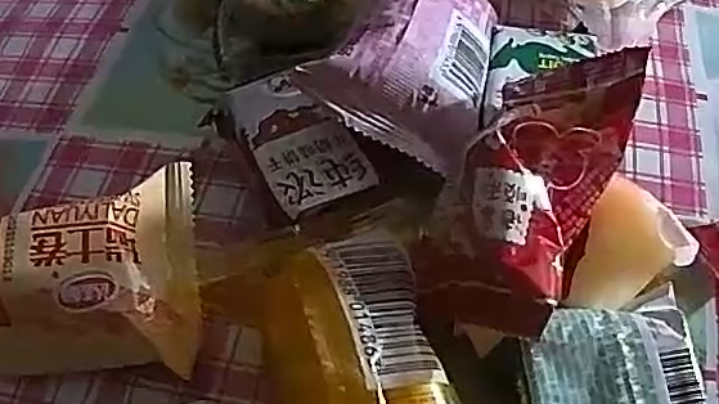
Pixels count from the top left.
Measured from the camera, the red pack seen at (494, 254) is 19.0 cm away.
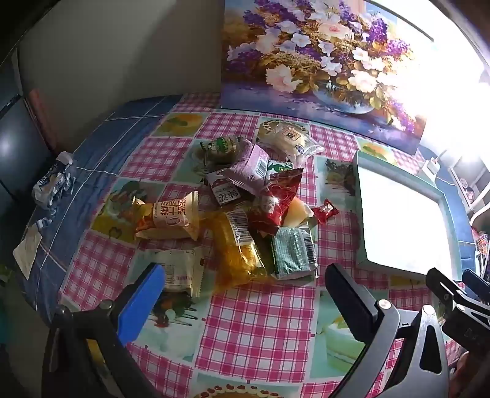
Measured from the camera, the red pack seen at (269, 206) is 20.1 cm away.
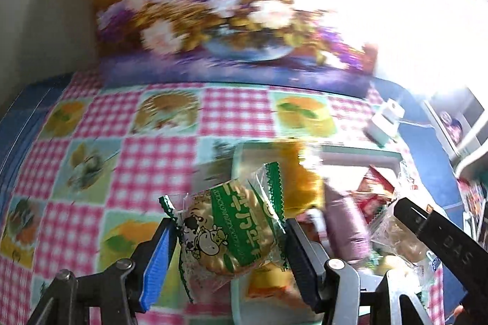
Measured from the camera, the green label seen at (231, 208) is 10.8 cm away.
